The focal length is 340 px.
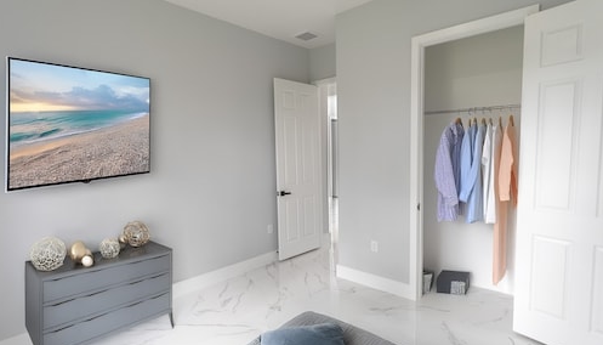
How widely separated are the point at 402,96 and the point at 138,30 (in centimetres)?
231

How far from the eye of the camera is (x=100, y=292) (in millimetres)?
2203

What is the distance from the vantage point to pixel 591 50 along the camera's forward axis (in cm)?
191

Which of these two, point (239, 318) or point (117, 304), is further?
point (239, 318)

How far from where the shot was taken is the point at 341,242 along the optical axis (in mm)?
3517

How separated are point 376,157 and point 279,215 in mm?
1439

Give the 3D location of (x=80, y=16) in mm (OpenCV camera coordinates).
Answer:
(-1626, -1149, 2494)

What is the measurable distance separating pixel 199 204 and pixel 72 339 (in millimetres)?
1487

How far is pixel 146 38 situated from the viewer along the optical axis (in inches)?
113

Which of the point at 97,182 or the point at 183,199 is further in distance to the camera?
the point at 183,199

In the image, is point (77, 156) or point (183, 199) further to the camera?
point (183, 199)

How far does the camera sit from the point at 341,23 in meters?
3.33

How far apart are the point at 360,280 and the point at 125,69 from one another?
287cm

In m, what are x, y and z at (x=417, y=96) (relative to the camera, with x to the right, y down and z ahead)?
(0.99, -0.64, 2.85)

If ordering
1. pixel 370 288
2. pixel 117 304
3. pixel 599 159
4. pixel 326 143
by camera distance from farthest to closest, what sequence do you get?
pixel 326 143 → pixel 370 288 → pixel 117 304 → pixel 599 159

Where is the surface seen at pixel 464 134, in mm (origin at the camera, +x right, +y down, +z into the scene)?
(1456, -342, 2992)

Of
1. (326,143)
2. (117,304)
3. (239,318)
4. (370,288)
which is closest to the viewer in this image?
(117,304)

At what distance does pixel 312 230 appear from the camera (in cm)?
442

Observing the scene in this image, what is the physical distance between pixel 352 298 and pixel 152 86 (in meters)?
2.59

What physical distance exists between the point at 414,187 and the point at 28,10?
3122mm

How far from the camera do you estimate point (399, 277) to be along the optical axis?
122 inches

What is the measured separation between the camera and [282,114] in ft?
13.0

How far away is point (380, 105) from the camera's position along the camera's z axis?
3111 mm
